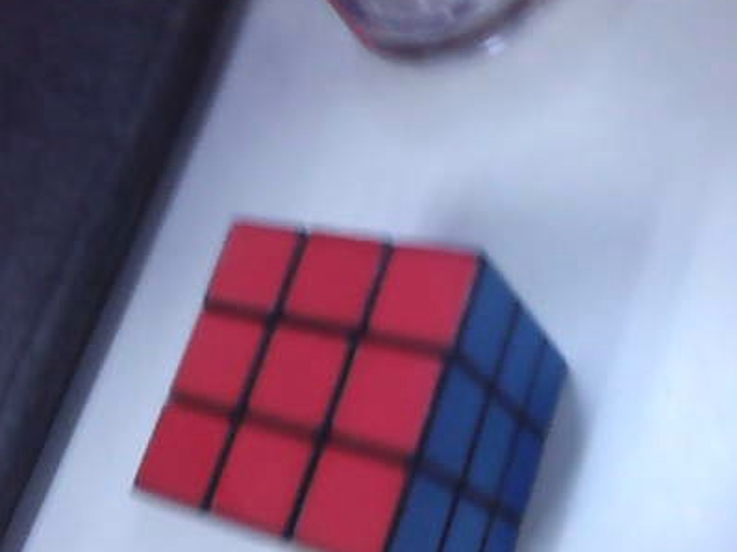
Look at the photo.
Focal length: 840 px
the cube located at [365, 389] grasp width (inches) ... 3.0
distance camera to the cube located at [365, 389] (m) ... 0.144
